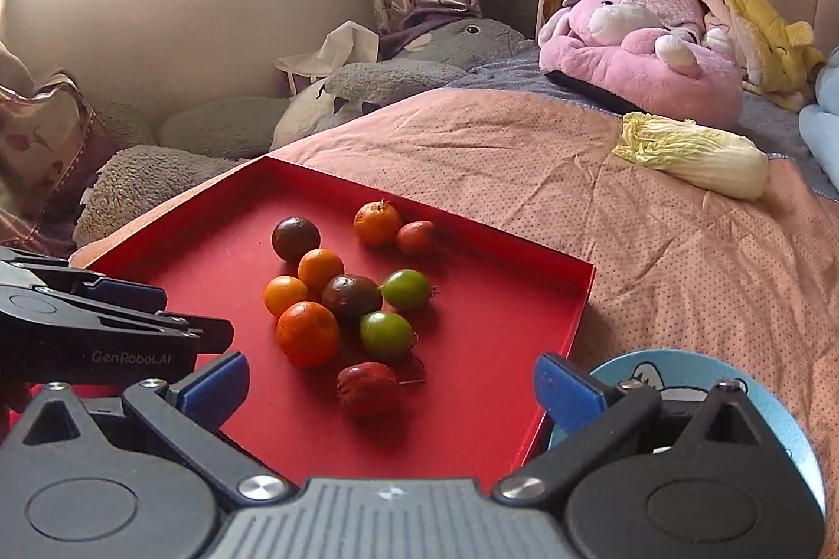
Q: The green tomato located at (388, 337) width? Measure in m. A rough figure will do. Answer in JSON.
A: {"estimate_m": 0.03}
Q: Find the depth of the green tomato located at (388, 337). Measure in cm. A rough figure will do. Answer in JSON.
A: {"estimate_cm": 26}
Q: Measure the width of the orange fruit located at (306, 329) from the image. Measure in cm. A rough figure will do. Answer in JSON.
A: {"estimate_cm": 4}
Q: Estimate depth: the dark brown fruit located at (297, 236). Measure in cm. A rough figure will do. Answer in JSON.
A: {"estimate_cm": 33}
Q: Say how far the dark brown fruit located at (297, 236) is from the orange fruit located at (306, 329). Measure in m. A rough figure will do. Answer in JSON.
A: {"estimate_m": 0.10}
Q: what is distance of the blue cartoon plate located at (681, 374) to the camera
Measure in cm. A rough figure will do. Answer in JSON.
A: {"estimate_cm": 25}
